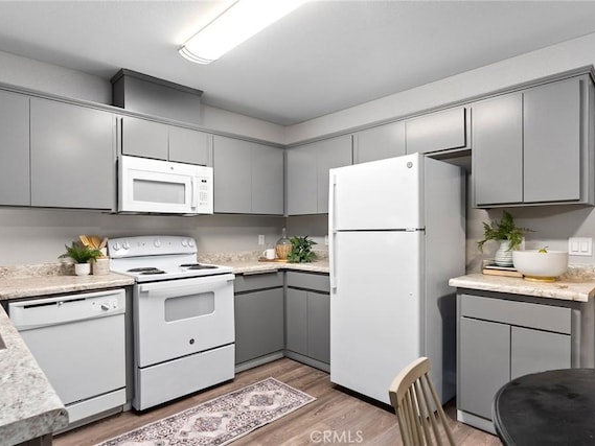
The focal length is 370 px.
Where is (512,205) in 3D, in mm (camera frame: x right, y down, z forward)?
(1372, -113, 2440)

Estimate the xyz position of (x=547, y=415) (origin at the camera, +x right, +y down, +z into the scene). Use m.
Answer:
(0.65, 0.50, 1.00)

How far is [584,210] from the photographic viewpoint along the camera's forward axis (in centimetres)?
242

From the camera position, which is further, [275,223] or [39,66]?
[275,223]

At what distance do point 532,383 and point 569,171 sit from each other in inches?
60.8

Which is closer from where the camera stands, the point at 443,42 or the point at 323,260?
the point at 443,42

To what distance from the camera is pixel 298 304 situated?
3292 mm

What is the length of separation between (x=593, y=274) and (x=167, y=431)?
274 cm

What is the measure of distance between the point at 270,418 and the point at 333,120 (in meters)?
2.78

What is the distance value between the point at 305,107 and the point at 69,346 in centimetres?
279

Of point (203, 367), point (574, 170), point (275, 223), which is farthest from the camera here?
point (275, 223)

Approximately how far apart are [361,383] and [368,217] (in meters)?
1.15

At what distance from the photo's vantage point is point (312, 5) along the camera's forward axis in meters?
2.02

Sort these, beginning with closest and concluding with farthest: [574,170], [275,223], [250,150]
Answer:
[574,170]
[250,150]
[275,223]

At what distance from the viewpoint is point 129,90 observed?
9.04 ft

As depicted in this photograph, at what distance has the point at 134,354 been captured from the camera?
7.96 ft

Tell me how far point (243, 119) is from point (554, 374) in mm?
3345

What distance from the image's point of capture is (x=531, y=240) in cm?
263

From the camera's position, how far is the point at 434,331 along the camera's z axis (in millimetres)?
2447

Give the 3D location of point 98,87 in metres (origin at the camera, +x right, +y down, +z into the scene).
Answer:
(-1.55, -1.06, 2.84)

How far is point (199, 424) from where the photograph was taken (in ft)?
7.45

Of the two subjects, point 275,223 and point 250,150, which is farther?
point 275,223

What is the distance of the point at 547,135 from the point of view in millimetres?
2297
